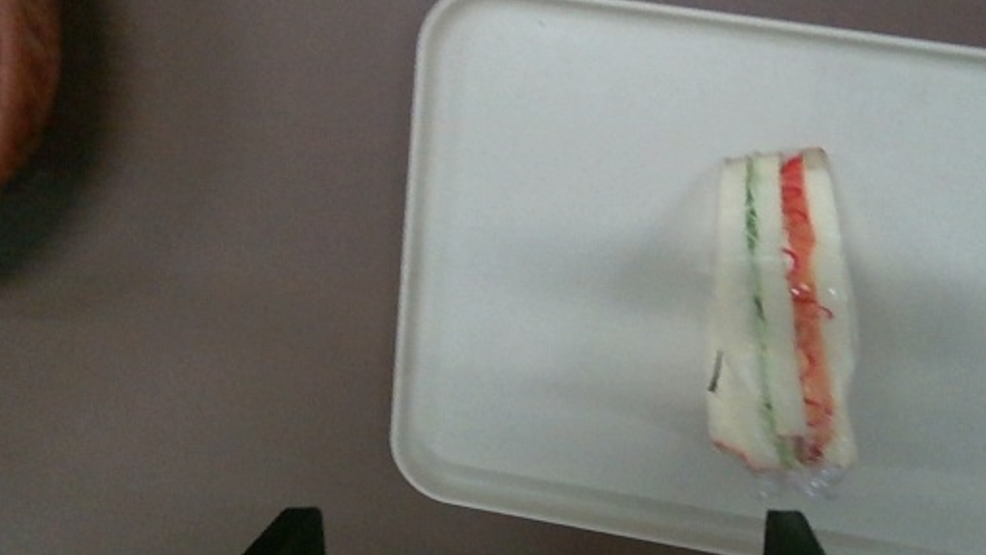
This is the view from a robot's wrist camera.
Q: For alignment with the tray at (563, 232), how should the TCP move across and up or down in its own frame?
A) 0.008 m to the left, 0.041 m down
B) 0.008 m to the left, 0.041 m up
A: B
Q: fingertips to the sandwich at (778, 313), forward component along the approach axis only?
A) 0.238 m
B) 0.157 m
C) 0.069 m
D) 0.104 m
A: B
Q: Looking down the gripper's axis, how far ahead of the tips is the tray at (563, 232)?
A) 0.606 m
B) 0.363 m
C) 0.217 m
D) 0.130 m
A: C
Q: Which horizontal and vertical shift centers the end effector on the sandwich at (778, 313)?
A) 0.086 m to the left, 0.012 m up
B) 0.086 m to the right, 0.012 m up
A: B
